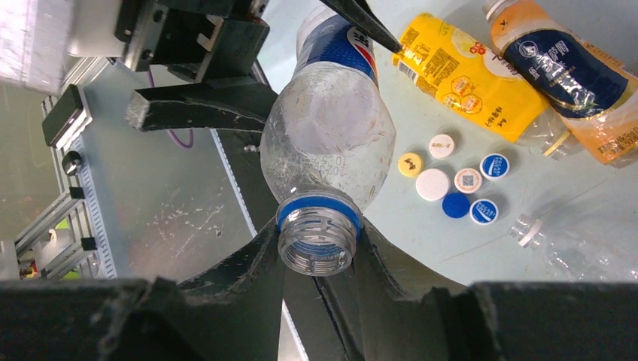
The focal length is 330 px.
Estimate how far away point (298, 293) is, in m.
0.08
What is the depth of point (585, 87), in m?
0.29
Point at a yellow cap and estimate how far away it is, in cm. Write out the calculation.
Pixel: (411, 162)
Endpoints: (401, 156), (418, 173)
Span in pixels = sqrt((418 - 401)**2 + (173 - 156)**2) = 24 px
Actual span ~ 3.0 cm
Depth = focal length * actual span / span in pixels = 330 * 3.0 / 24 = 41.2 cm
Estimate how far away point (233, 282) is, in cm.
7.5
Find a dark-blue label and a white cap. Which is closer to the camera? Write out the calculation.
Dark-blue label: pixel (581, 86), depth ~ 29.5 cm
White cap: pixel (432, 180), depth ~ 38.8 cm
Comparison: 29.5 < 38.8
Closer to the camera: dark-blue label
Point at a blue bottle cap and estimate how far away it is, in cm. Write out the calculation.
Pixel: (455, 201)
Endpoints: (442, 205), (469, 205)
Span in pixels = 469 - 442 = 27 px
Actual span ~ 2.9 cm
Depth = focal length * actual span / span in pixels = 330 * 2.9 / 27 = 35.4 cm
